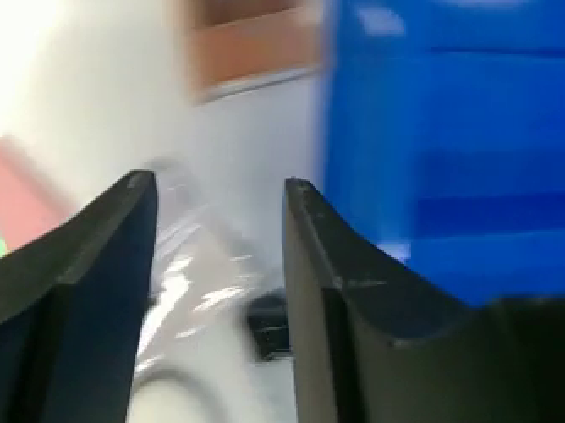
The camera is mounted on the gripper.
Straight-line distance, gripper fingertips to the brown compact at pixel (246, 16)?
7.0 inches

